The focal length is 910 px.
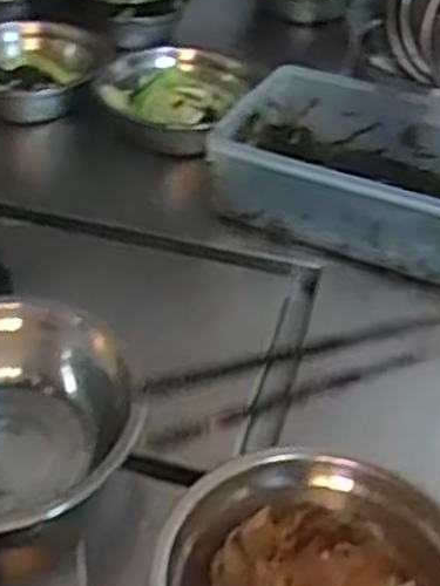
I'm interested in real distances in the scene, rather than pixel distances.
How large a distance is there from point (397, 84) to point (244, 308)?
28.8cm

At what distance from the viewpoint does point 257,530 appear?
575 mm

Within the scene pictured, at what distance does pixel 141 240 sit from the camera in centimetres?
84.0

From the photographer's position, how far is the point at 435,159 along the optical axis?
3.110 ft

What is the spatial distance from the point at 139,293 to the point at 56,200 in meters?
0.207

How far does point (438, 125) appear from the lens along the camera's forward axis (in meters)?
0.926

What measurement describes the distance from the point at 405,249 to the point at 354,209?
0.056 m

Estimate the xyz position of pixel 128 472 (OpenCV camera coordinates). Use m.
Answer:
(-0.064, 0.124, 0.645)

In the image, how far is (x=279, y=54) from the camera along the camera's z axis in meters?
1.243

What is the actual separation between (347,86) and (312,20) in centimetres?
33.9

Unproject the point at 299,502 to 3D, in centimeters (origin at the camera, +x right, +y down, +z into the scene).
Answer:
(5.1, 13.3, 60.1)

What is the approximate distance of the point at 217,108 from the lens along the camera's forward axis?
3.279 ft

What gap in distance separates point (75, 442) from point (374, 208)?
323mm

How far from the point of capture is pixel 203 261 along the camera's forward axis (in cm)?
82.1

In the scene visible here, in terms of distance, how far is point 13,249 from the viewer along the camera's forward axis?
833 millimetres

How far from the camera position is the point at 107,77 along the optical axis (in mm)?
968

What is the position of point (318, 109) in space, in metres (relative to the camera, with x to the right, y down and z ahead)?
(0.107, -0.199, 0.969)
